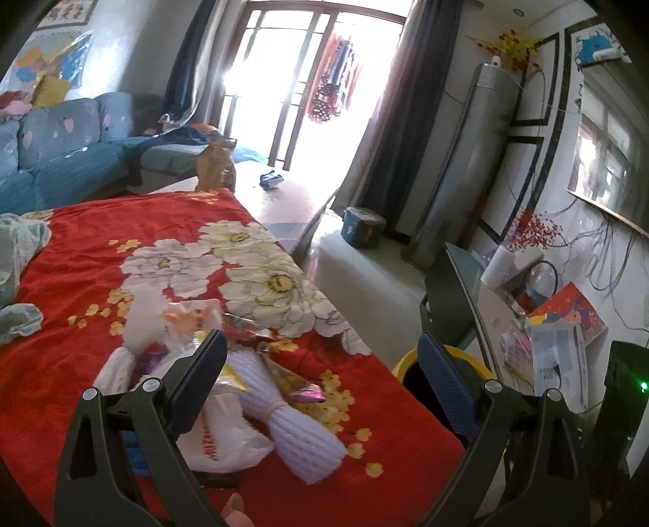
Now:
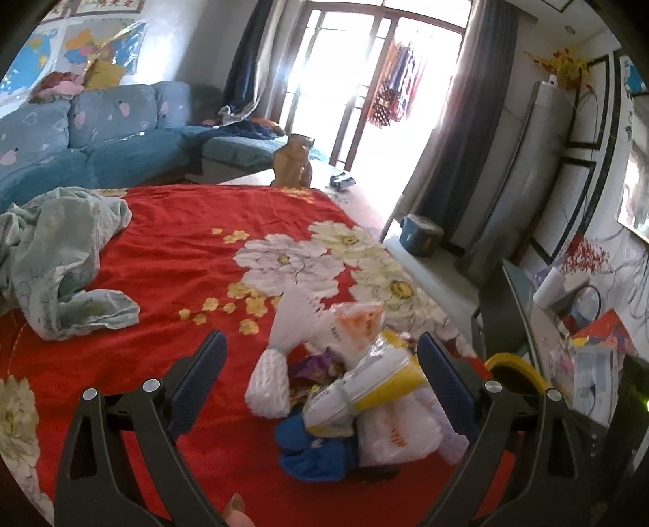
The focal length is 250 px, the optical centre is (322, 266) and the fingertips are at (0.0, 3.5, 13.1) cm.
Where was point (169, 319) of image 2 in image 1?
[60, 325]
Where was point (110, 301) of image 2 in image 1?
[24, 313]
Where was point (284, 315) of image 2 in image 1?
[135, 316]
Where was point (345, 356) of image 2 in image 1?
[173, 353]
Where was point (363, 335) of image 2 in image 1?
[187, 330]
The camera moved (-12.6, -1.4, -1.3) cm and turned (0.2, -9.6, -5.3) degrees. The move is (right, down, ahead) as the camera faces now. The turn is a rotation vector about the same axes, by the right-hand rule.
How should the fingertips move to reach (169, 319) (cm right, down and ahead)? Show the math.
In image 1: (60, 325)
Lens distortion: too large to triangulate
Estimated depth ≈ 22.9 cm
Right of the camera ≈ -16.5 cm
Down from the camera ≈ 5.8 cm
From the fingertips = (right, down, depth) − fingertips = (-16.5, 5.8, 22.9) − (0.0, 3.5, 13.1) = (-16.5, 2.3, 9.8) cm
If I closed now, would that point be between the fingertips? no
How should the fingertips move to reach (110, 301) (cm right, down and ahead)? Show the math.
In image 1: (24, 313)
Lens distortion: noticeable, but triangulation still works here
With the camera's turn undone = (24, 313) rotated by (-0.2, 9.6, 5.3) degrees = (107, 285)
Parallax in y = 285 − 301 = -16 px
Pixels from centre = 285 − 266 = 19 px
Depth = (focal length × move down − pixels from centre × move ahead) / parallax = (250 × (-1.4) − 19 × (-1.3)) / (-16) = (-350 − (-24.7)) / (-16) = -325.3 / (-16) = 20.3 cm
Right of the camera ≈ -24.0 cm
Down from the camera ≈ 4.0 cm
From the fingertips = (right, down, depth) − fingertips = (-24.0, 4.0, 20.3) − (0.0, 3.5, 13.1) = (-24.0, 0.5, 7.2) cm
If I closed now, would that point be between the fingertips? no
